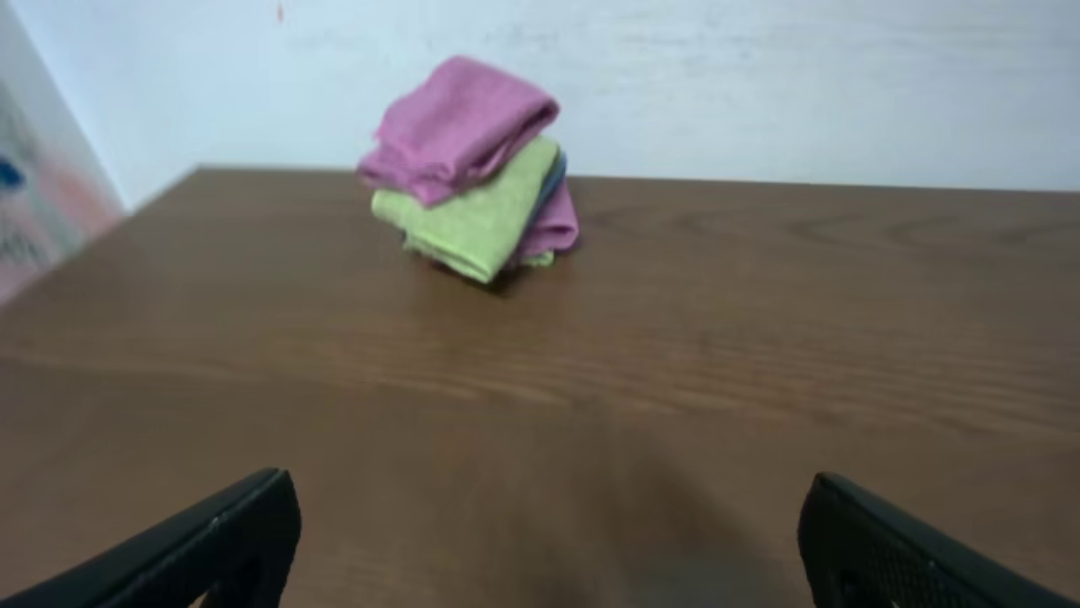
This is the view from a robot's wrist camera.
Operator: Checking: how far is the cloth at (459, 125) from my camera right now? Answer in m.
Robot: 0.448 metres.
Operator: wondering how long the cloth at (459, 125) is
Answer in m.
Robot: 0.150 metres.
